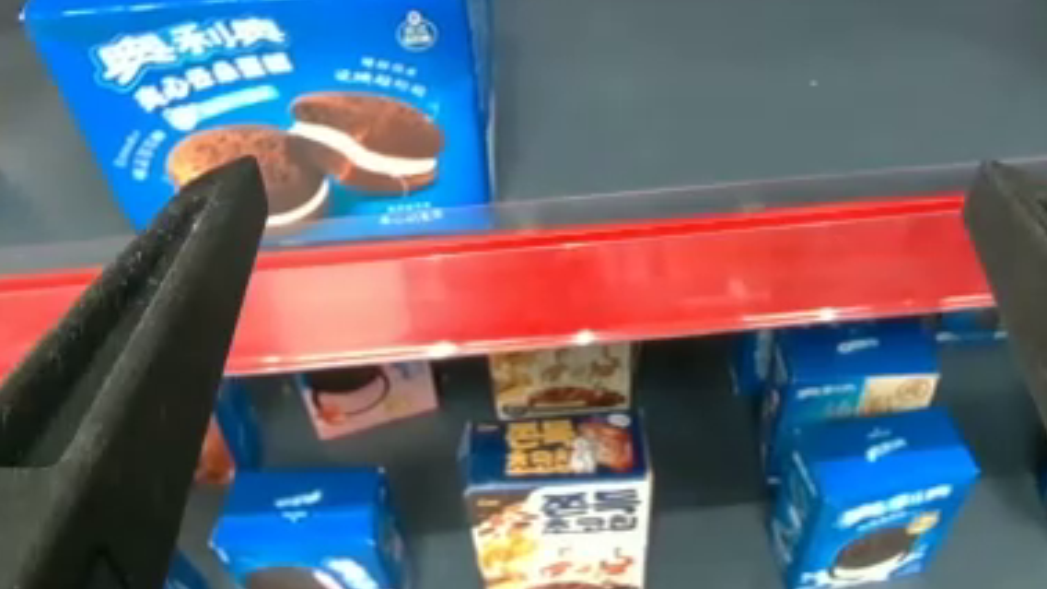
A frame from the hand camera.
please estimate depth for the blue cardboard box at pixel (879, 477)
0.534 metres.

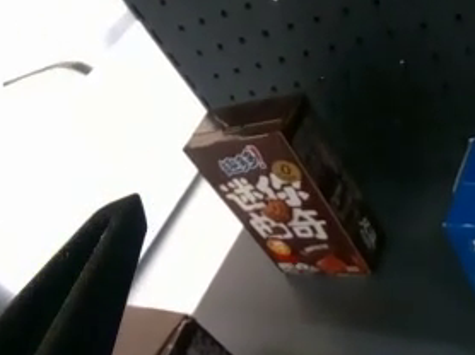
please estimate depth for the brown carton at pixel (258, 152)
0.368 metres.

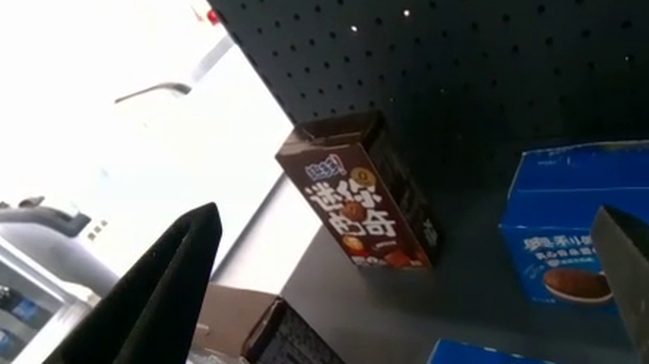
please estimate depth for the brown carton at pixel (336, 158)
0.367 metres.

